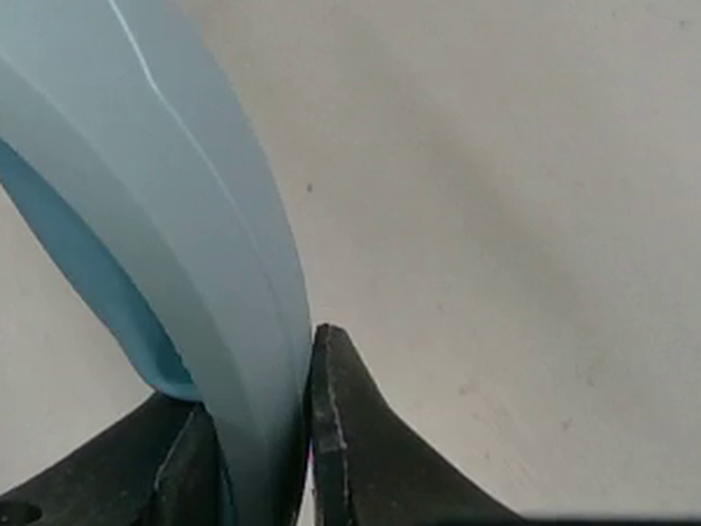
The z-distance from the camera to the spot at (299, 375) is 123 millimeters.
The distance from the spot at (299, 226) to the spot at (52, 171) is 353 millimeters.
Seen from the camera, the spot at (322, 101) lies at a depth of 462 millimeters.
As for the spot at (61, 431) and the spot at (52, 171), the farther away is the spot at (61, 431).
